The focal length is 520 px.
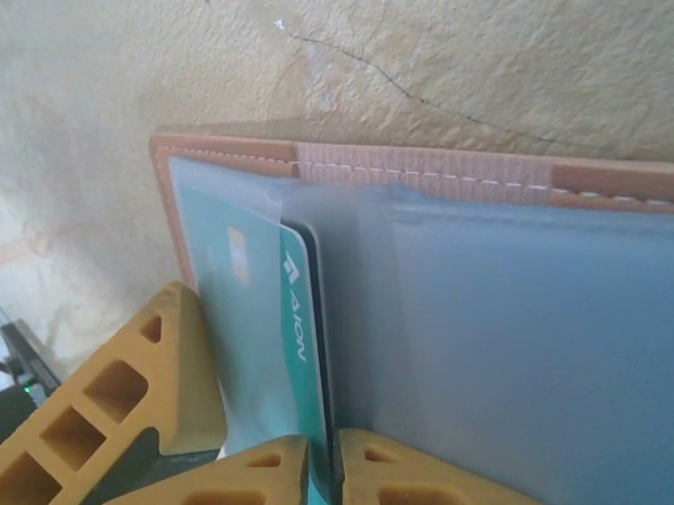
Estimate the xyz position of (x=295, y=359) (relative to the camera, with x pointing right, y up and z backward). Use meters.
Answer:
(-0.008, -0.020, -0.095)

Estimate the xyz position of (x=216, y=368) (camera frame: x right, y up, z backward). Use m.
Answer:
(-0.030, -0.029, -0.126)

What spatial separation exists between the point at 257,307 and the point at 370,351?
0.087ft

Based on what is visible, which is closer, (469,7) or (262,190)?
(469,7)

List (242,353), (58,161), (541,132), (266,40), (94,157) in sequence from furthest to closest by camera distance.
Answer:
(58,161) > (94,157) > (242,353) > (266,40) > (541,132)

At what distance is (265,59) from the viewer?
0.299 feet

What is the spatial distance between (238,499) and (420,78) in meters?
0.063

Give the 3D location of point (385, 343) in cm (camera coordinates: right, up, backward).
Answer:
(0.8, -1.5, -8.4)

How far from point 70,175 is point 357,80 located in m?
0.150

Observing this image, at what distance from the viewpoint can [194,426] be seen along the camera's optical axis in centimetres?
10.5

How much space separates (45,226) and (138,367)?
172 millimetres

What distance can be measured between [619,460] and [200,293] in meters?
0.092

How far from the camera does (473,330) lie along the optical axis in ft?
0.235

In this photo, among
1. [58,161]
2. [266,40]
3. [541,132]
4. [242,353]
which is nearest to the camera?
[541,132]

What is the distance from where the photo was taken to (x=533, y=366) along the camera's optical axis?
0.218 feet

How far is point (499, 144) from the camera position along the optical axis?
6.6 cm

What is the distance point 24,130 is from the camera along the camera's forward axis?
21.0 cm

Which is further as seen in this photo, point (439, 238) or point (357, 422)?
point (357, 422)

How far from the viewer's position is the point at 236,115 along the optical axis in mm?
103

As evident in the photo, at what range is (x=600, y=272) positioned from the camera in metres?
0.058

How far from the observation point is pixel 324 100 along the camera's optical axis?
0.277 ft

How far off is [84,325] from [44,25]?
0.151 meters

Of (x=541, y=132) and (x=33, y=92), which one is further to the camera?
(x=33, y=92)
